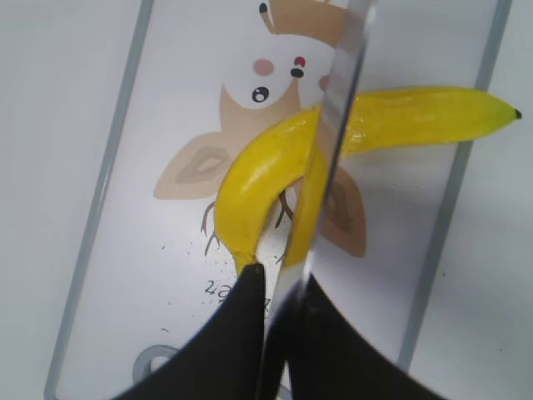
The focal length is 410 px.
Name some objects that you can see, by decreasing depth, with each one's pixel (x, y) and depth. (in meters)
1. white cutting board: [149, 280], 0.272 m
2. yellow banana: [278, 157], 0.229 m

